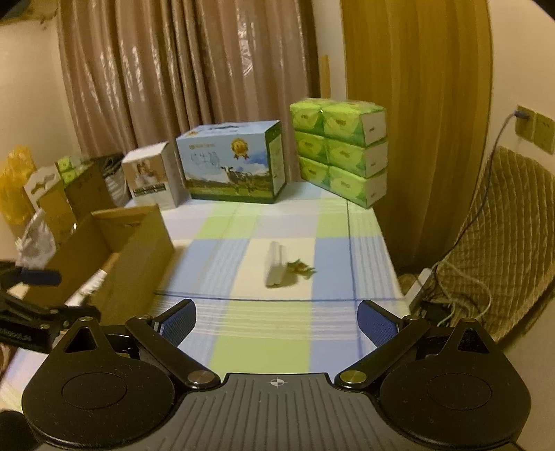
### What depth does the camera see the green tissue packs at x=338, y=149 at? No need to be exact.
The camera is 0.61 meters from the green tissue packs at x=338, y=149.

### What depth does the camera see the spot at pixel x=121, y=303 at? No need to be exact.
The camera is 0.36 meters from the spot at pixel x=121, y=303.

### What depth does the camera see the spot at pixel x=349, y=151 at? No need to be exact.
The camera is 0.58 meters from the spot at pixel x=349, y=151.

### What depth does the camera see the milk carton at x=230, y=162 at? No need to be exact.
The camera is 0.66 meters from the milk carton at x=230, y=162.

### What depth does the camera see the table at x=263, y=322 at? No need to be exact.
The camera is 0.41 meters from the table at x=263, y=322.

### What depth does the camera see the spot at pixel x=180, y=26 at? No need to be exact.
The camera is 1.04 meters from the spot at pixel x=180, y=26.

